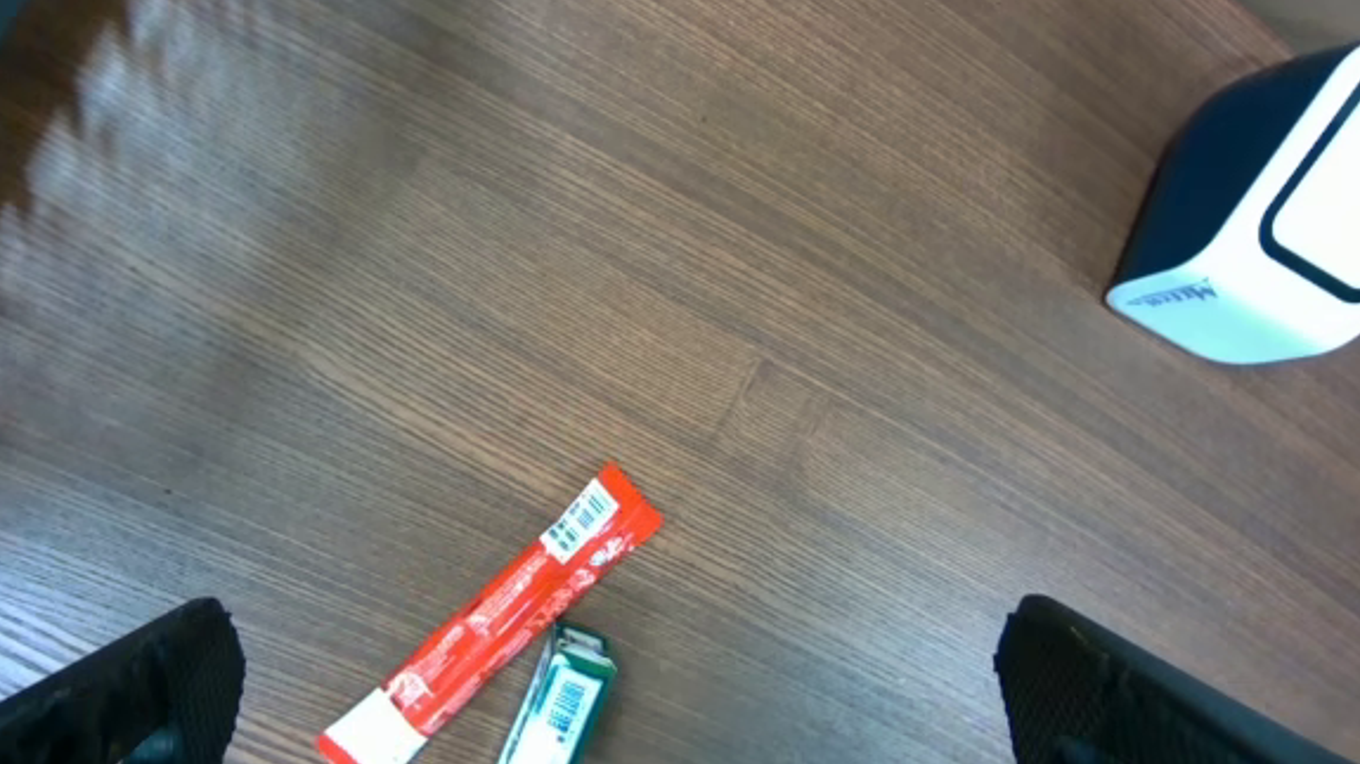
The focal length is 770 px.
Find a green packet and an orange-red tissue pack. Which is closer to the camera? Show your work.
Green packet: pixel (545, 741), depth ≈ 28.0 cm
Orange-red tissue pack: pixel (609, 521), depth ≈ 31.6 cm
Comparison: 28.0 < 31.6
Closer: green packet
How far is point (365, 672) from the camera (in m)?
0.300
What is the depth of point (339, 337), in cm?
29.7
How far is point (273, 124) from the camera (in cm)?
29.2
